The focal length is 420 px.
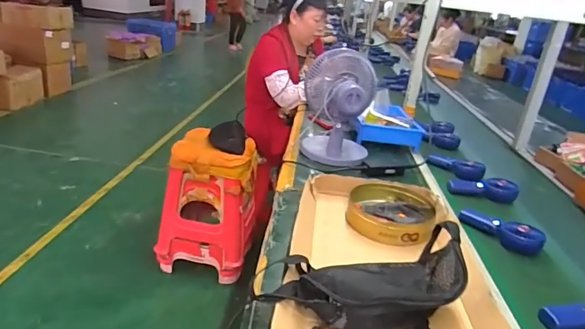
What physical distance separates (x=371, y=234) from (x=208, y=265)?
3.399 feet

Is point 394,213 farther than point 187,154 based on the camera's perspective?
No

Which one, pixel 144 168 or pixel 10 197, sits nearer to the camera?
pixel 10 197

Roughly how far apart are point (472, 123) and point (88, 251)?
1755mm

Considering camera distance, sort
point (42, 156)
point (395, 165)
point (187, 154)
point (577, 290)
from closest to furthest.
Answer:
1. point (577, 290)
2. point (395, 165)
3. point (187, 154)
4. point (42, 156)

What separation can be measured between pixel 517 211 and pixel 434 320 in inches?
22.83

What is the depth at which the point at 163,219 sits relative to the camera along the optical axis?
5.527ft

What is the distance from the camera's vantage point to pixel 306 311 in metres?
0.648

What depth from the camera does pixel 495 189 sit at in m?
1.102

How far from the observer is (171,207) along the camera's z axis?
1.673 metres

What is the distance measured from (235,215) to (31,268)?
32.56 inches

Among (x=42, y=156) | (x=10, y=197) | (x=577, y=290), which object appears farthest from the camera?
(x=42, y=156)

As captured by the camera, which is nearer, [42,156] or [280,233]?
[280,233]

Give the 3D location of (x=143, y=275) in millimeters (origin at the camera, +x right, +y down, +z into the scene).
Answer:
(-606, 451, 1704)

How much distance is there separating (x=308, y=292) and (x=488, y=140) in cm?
133.1

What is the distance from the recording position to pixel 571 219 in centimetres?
110.1

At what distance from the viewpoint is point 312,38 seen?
1.761 m

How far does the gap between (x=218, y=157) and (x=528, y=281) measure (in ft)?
3.555

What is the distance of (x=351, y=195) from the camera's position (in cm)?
98.4

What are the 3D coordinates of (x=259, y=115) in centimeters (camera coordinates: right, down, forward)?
(-14.5, -21.4, 182.7)

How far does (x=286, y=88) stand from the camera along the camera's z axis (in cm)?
174.6

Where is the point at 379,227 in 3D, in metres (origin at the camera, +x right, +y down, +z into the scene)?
(0.174, 0.127, 0.841)

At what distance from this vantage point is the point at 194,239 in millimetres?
1677
